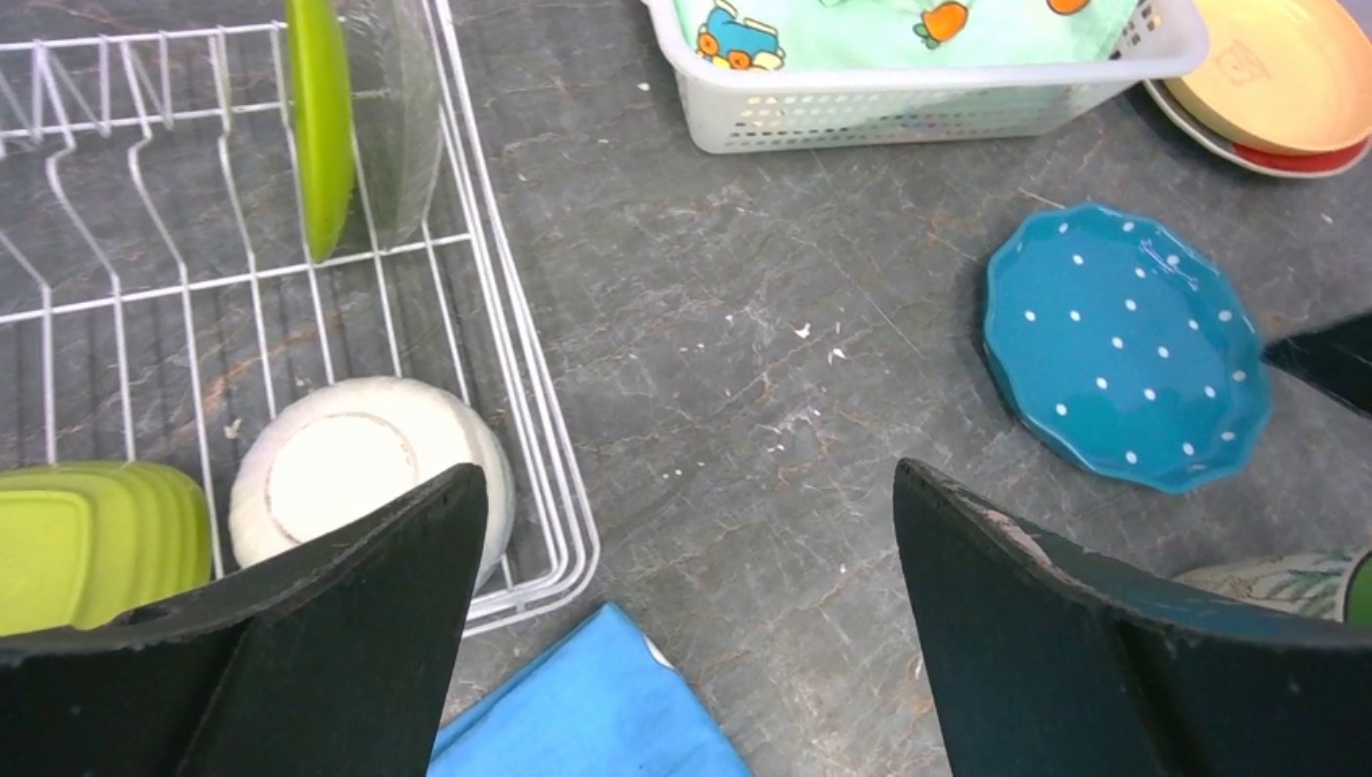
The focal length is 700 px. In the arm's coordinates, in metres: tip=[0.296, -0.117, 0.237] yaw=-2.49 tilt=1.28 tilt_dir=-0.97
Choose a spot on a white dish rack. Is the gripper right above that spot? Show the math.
White dish rack: pixel (178, 324)
Going straight down, the gripper lands at: (625, 598)
Error right in the image: about -0.240 m
Error up in the image: about 0.135 m
Image right, in the arm's axes = (cos(yaw), sin(yaw)) = (cos(-2.49), sin(-2.49)) = (-0.795, -0.606)
Image up, in the arm's axes = (-sin(yaw), cos(yaw)) = (0.606, -0.795)
Move = error right * image right + error up * image up = -0.240 * (-0.795, -0.606) + 0.135 * (0.606, -0.795) = (0.273, 0.038) m
New position = tip + move = (0.296, -0.117) + (0.273, 0.038) = (0.569, -0.079) m
Length of the move = sqrt(0.273^2 + 0.038^2) = 0.276 m
Lined up (within 0.02 m)? 0.276 >= 0.02, so no
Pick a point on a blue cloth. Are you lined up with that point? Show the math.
Blue cloth: pixel (597, 713)
Going straight down, the gripper lands at: (625, 598)
Error right in the image: about -0.012 m
Error up in the image: about -0.054 m
Image right, in the arm's axes = (cos(yaw), sin(yaw)) = (cos(-2.49), sin(-2.49)) = (-0.795, -0.606)
Image up, in the arm's axes = (-sin(yaw), cos(yaw)) = (0.606, -0.795)
Move = error right * image right + error up * image up = -0.012 * (-0.795, -0.606) + (-0.054) * (0.606, -0.795) = (-0.023, 0.050) m
New position = tip + move = (0.296, -0.117) + (-0.023, 0.050) = (0.273, -0.067) m
Length of the move = sqrt((-0.023)^2 + 0.050^2) = 0.055 m
Lined up (within 0.02 m)? 0.055 >= 0.02, so no
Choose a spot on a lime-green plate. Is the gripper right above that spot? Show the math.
Lime-green plate: pixel (321, 88)
Going straight down, the gripper lands at: (625, 598)
Error right in the image: about -0.140 m
Error up in the image: about 0.189 m
Image right, in the arm's axes = (cos(yaw), sin(yaw)) = (cos(-2.49), sin(-2.49)) = (-0.795, -0.606)
Image up, in the arm's axes = (-sin(yaw), cos(yaw)) = (0.606, -0.795)
Move = error right * image right + error up * image up = -0.140 * (-0.795, -0.606) + 0.189 * (0.606, -0.795) = (0.226, -0.065) m
New position = tip + move = (0.296, -0.117) + (0.226, -0.065) = (0.522, -0.182) m
Length of the move = sqrt(0.226^2 + (-0.065)^2) = 0.235 m
Lined up (within 0.02 m)? 0.235 >= 0.02, so no
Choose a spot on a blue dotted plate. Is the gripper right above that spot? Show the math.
Blue dotted plate: pixel (1122, 339)
Going straight down, the gripper lands at: (625, 598)
Error right in the image: about 0.317 m
Error up in the image: about 0.162 m
Image right, in the arm's axes = (cos(yaw), sin(yaw)) = (cos(-2.49), sin(-2.49)) = (-0.795, -0.606)
Image up, in the arm's axes = (-sin(yaw), cos(yaw)) = (0.606, -0.795)
Move = error right * image right + error up * image up = 0.317 * (-0.795, -0.606) + 0.162 * (0.606, -0.795) = (-0.154, -0.321) m
New position = tip + move = (0.296, -0.117) + (-0.154, -0.321) = (0.142, -0.438) m
Length of the move = sqrt((-0.154)^2 + (-0.321)^2) = 0.356 m
Lined up (within 0.02 m)? 0.356 >= 0.02, so no
